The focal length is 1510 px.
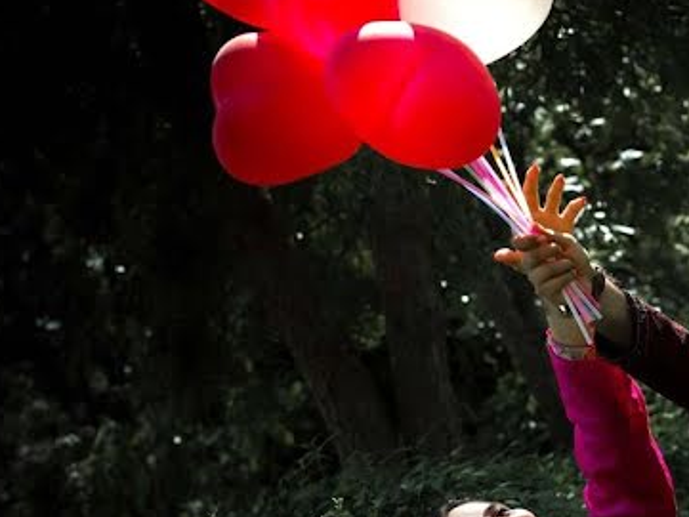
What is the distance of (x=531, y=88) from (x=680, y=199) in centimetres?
818

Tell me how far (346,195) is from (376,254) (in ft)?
2.50

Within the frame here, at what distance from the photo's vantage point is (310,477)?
8.31 m

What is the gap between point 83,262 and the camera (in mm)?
11471

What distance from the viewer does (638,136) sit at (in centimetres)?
1695

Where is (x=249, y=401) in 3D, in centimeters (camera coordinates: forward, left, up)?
(1569, 98, -148)

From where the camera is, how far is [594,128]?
52.6ft

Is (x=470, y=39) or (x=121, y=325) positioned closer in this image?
(x=470, y=39)

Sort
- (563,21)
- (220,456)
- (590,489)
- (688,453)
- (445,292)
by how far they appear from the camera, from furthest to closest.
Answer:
(220,456), (445,292), (688,453), (563,21), (590,489)

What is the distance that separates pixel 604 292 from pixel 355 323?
1151cm

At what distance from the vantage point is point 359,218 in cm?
1089

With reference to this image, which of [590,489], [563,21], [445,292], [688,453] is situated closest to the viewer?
[590,489]

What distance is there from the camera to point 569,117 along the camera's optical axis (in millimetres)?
14594

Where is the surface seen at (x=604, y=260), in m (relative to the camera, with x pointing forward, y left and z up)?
(14.22, -2.46, -0.01)

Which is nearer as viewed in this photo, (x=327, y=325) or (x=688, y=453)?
(x=327, y=325)

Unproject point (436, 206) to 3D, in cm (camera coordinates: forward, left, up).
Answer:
(960, -58, 33)

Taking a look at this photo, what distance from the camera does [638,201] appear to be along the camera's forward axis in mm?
16492

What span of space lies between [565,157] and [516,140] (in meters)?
3.70

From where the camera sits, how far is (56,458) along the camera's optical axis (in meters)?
17.6

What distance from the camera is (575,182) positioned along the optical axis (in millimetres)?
14179

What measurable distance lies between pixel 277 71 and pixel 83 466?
46.4ft

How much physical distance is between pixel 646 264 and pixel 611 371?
48.4 feet

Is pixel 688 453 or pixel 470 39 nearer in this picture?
pixel 470 39
